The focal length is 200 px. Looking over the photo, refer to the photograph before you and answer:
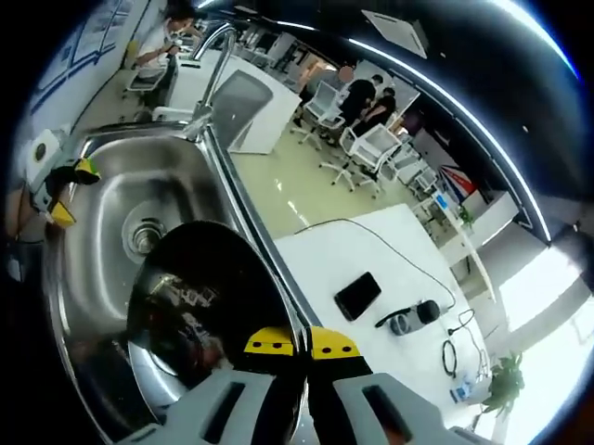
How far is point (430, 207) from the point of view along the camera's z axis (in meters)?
3.486

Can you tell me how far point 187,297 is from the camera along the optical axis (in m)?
0.155

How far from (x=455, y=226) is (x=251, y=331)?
3569mm

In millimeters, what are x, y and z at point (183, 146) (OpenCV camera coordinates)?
(-324, -215, 412)

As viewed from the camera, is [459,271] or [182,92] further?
[459,271]

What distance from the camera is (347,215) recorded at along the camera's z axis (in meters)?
2.217

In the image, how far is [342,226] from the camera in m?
0.601

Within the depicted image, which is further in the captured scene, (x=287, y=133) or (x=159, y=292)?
(x=287, y=133)

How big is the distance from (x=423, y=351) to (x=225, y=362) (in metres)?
0.619

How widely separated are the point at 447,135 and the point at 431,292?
5025 millimetres

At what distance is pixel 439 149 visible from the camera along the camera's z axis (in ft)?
13.254

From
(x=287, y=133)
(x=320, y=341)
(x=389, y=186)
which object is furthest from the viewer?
(x=389, y=186)

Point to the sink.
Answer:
(101, 199)

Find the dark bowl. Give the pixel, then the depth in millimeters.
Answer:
[209, 315], 150 millimeters

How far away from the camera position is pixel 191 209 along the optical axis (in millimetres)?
441

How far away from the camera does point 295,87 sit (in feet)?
10.353

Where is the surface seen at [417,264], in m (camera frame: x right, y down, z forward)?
(0.482, 0.157, 0.750)

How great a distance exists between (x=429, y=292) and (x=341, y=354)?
2.666ft

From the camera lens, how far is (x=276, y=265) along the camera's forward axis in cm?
32.4
